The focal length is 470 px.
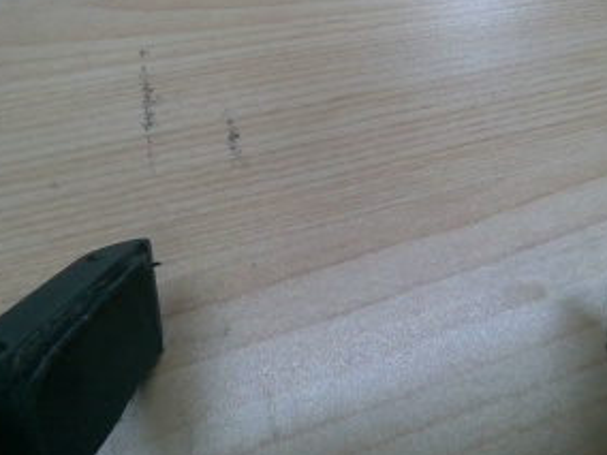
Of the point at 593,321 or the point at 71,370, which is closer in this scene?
the point at 71,370

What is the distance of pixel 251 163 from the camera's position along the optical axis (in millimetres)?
118

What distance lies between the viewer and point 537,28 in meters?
0.131

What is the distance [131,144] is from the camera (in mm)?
124

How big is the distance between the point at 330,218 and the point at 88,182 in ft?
0.201

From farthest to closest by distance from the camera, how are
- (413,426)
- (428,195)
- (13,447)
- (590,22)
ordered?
(590,22), (428,195), (413,426), (13,447)

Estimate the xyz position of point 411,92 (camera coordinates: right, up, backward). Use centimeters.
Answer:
(2.9, 3.6, -12.4)

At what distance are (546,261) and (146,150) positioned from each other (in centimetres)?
10.1

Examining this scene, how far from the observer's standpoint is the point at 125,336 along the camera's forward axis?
7.5cm

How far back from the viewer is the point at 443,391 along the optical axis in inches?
3.55

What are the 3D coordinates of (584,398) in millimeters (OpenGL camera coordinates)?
(55, -34, -87)

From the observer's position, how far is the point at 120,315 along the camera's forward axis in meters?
0.074

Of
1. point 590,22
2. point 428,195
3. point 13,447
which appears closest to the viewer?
point 13,447

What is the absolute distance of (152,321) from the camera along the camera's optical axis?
0.084m

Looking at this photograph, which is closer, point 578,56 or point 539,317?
point 539,317

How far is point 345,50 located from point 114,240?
8.1 centimetres

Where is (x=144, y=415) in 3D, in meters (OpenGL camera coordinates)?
(-0.031, -0.037, -0.093)

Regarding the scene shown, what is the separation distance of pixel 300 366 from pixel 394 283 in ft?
0.088

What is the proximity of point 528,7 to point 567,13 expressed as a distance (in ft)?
0.037

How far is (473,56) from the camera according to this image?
128mm

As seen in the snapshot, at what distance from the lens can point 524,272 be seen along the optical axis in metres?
0.099

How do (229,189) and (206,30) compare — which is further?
(206,30)

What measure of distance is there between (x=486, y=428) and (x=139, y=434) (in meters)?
0.067
